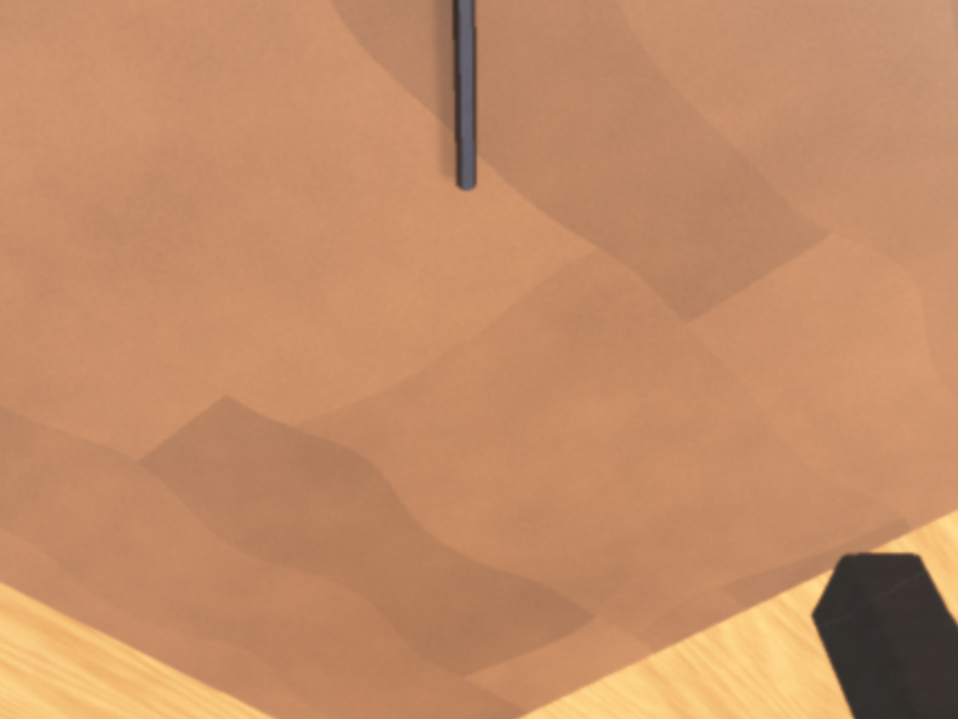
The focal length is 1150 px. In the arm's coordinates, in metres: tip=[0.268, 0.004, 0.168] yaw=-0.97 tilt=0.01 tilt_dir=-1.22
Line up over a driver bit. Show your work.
Driver bit: pixel (464, 52)
Where the gripper would land: (343, 138)
Error right in the picture ≈ 0.018 m
Error up in the picture ≈ 0.018 m
Picture right, in the arm's axes = (cos(yaw), sin(yaw)) = (cos(-0.97), sin(-0.97)) = (0.565, -0.825)
Picture up, in the arm's axes = (-sin(yaw), cos(yaw)) = (0.825, 0.565)
Move = error right * picture right + error up * picture up = 0.018 * (0.565, -0.825) + 0.018 * (0.825, 0.565) = (0.025, -0.005) m
New position = tip + move = (0.268, 0.004) + (0.025, -0.005) = (0.293, -0.001) m
Length of the move = sqrt(0.025^2 + (-0.005)^2) = 0.025 m
Already lined up (within 0.02 m)? 0.025 >= 0.02, so no
